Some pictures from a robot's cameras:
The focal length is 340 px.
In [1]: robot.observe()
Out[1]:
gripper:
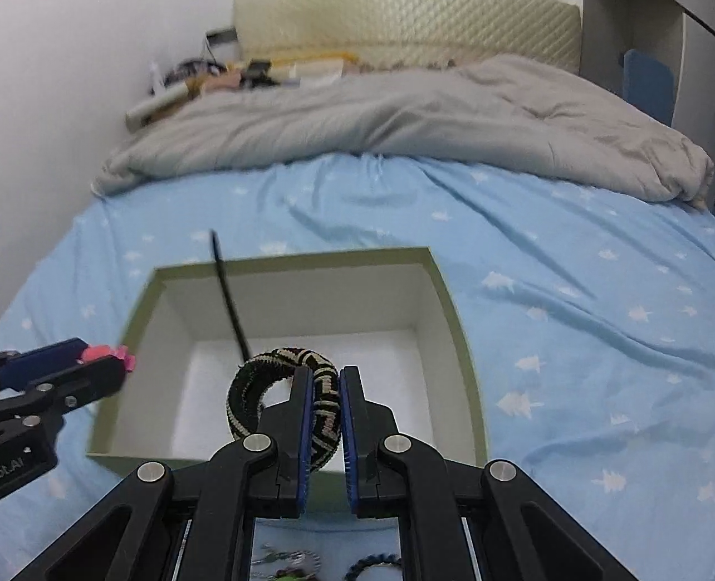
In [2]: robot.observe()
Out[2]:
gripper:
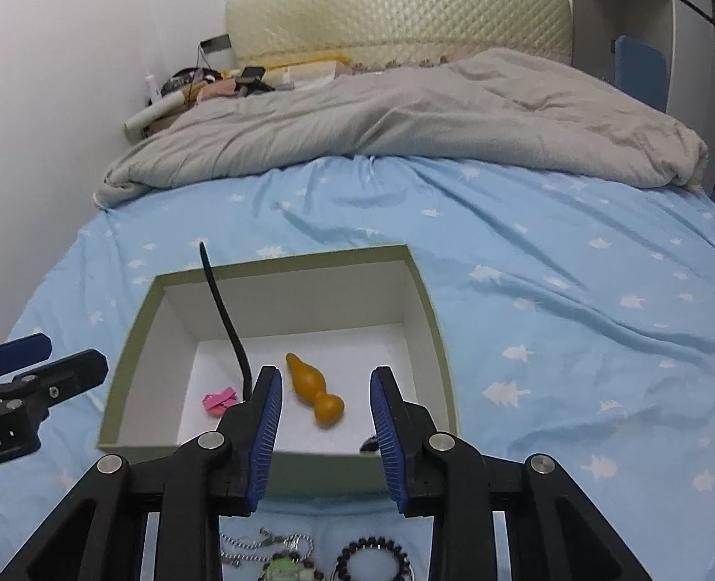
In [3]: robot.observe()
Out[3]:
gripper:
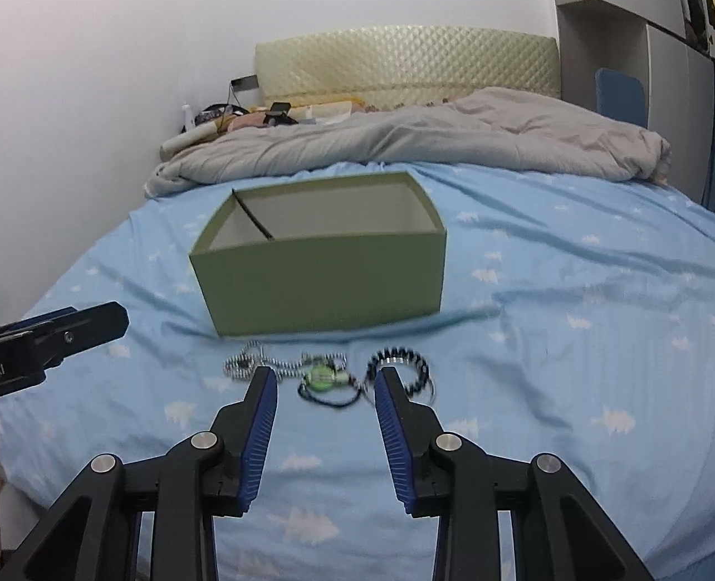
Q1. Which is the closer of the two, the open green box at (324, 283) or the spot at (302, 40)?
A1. the open green box at (324, 283)

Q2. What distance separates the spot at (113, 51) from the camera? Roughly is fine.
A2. 96 cm

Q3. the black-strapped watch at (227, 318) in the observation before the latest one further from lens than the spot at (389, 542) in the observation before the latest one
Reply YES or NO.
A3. YES

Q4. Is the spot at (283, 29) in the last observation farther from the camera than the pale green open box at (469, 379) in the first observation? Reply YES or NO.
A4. YES

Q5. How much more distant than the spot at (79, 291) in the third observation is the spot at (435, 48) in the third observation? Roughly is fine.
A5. 102 cm

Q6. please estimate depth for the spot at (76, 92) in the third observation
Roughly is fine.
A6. 82 cm

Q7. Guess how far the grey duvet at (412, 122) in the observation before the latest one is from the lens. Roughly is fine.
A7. 59 cm

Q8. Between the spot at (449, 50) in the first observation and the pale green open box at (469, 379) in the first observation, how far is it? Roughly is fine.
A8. 166 cm

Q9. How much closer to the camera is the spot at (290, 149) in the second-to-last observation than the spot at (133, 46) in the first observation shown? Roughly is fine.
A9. 43 cm

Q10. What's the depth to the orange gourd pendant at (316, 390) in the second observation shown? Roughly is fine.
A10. 30 cm

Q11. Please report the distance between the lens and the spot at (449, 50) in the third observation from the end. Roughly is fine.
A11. 129 cm

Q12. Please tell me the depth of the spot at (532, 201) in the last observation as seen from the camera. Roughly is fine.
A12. 59 cm

